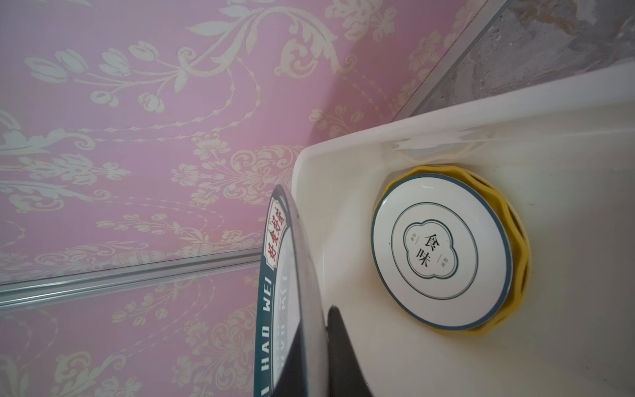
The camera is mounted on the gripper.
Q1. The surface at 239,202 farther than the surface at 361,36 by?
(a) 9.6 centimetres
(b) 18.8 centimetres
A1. b

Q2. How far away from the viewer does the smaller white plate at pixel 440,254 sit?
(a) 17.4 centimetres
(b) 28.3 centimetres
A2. b

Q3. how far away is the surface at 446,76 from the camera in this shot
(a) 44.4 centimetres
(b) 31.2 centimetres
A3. b

